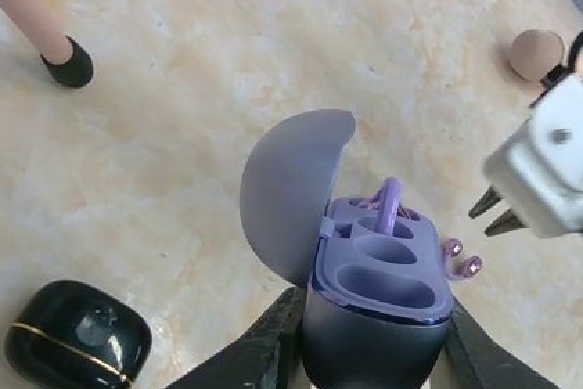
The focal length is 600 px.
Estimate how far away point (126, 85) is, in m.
0.319
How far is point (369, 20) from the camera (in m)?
0.465
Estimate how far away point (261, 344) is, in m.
0.106
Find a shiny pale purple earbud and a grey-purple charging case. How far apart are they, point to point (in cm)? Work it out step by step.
Shiny pale purple earbud: at (467, 265), depth ≈ 41.7 cm
Grey-purple charging case: at (369, 273), depth ≈ 11.4 cm
Difference across the image ≈ 7.0 cm
Depth difference = 41.7 - 11.4 = 30.3 cm
Total distance = √(difference across the image² + depth difference²) = √(7.0² + 30.3²) = 31.1 cm
